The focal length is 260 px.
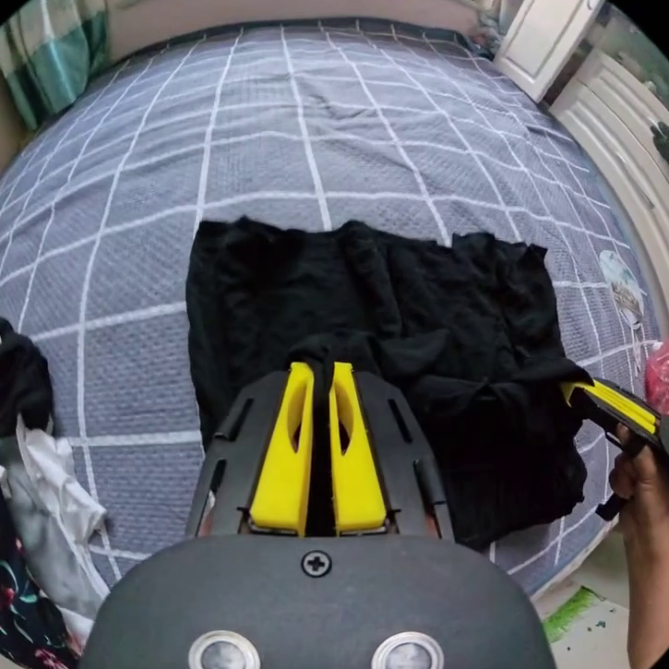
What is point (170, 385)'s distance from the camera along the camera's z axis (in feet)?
0.842

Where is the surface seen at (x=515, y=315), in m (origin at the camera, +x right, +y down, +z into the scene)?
(0.252, -0.033, 0.315)

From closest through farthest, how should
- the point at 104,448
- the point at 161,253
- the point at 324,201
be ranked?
the point at 104,448 < the point at 161,253 < the point at 324,201

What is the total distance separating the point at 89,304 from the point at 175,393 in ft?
0.626

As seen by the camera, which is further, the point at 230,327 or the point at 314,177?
the point at 314,177

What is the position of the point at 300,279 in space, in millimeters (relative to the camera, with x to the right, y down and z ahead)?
(-37, -62, 286)

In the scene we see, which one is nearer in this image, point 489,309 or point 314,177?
point 489,309

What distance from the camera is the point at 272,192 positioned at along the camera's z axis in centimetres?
34.7

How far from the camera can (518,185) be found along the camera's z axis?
452 mm

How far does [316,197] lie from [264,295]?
7.30 inches

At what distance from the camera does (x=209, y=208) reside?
12.80 inches

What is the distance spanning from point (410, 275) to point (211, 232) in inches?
9.93

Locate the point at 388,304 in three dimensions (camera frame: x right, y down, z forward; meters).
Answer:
(0.061, -0.033, 0.287)

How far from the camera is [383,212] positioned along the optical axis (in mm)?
369

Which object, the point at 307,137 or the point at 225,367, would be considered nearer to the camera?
the point at 225,367

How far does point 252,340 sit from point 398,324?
0.157 m

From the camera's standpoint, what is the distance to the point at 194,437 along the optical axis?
24.5 cm

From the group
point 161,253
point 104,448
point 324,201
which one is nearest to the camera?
point 104,448

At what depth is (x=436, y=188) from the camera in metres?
0.399

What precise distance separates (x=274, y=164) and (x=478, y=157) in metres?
0.434

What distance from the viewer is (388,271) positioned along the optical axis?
30.6cm

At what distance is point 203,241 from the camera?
299 millimetres

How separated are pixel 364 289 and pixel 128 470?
35.4cm
